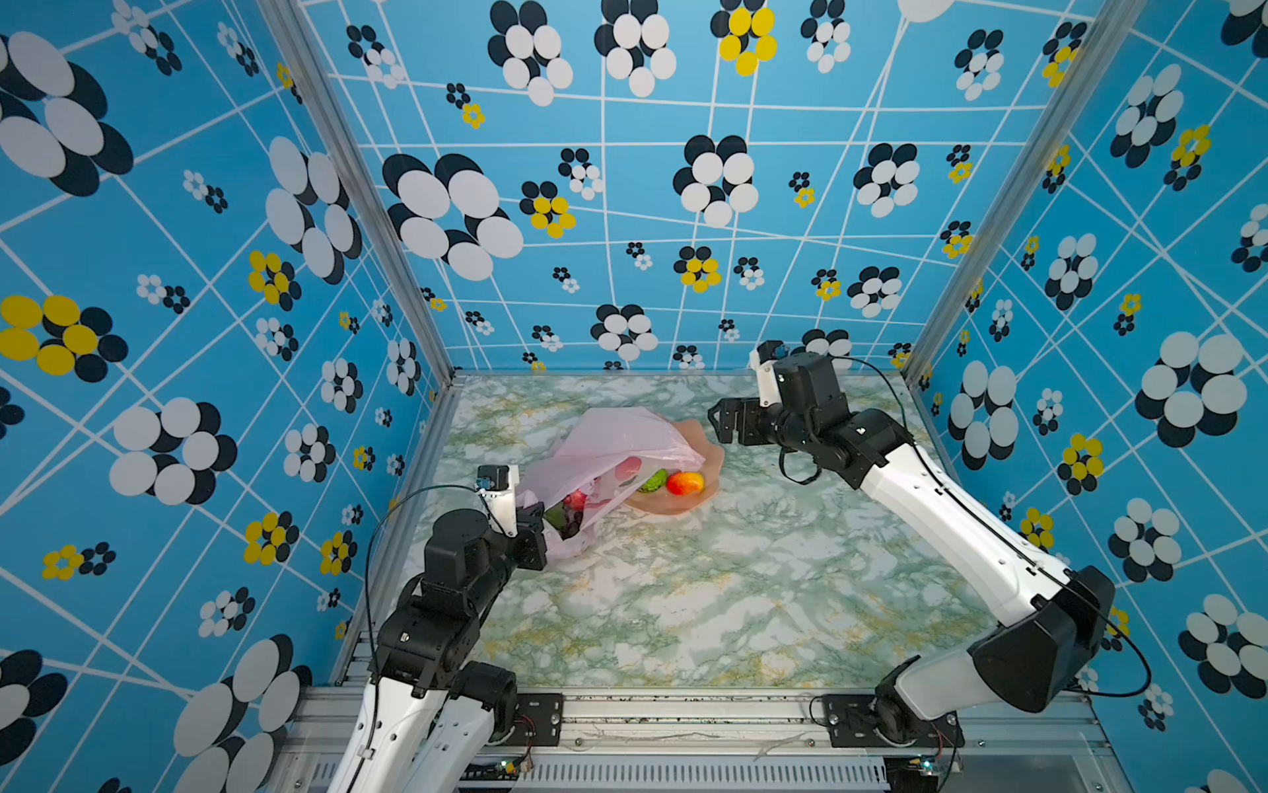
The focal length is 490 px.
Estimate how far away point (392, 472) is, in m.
1.041
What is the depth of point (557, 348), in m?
1.227
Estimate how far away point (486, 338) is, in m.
1.192
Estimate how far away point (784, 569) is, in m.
0.908
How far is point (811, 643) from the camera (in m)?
0.829
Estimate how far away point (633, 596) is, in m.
0.879
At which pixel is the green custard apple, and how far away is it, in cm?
(658, 479), 96.4 cm
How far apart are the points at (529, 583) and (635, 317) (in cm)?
62.8
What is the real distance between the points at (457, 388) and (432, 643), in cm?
86.0
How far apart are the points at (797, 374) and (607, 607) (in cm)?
54.7
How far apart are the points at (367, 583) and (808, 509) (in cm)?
77.5
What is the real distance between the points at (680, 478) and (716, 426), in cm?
26.9
